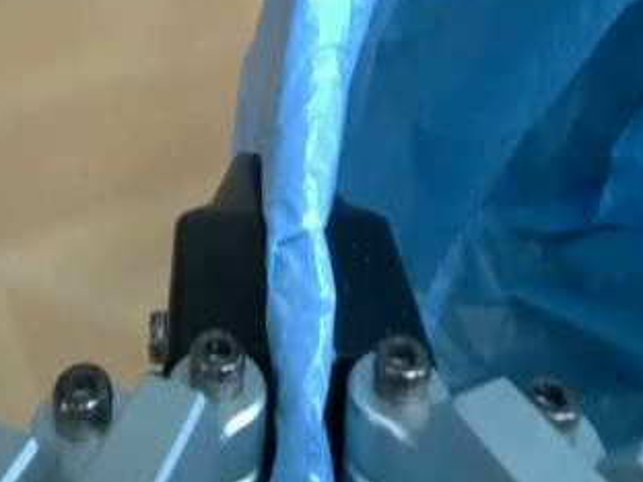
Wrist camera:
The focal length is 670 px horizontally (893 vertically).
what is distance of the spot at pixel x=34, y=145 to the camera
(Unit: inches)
24.0 inches
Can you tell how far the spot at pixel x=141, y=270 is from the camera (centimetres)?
57.5 centimetres
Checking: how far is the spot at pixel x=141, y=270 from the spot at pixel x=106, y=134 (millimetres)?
140 millimetres
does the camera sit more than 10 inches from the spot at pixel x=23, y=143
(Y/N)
Y
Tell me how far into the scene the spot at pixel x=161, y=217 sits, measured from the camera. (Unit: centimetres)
61.4 centimetres
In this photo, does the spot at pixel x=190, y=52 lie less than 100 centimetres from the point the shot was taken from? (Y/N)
Y
